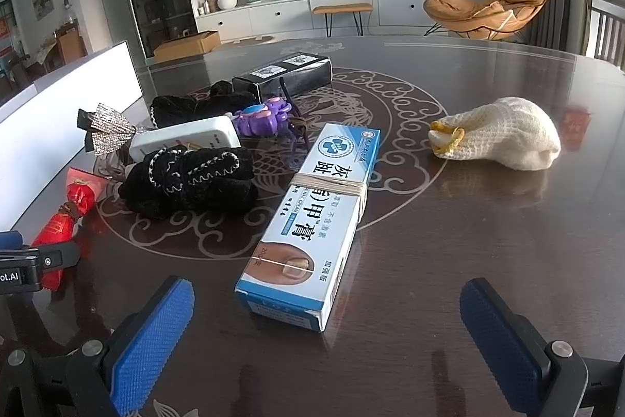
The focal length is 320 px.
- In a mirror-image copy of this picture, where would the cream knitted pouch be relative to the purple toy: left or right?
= left
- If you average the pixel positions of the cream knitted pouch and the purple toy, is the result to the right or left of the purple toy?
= right
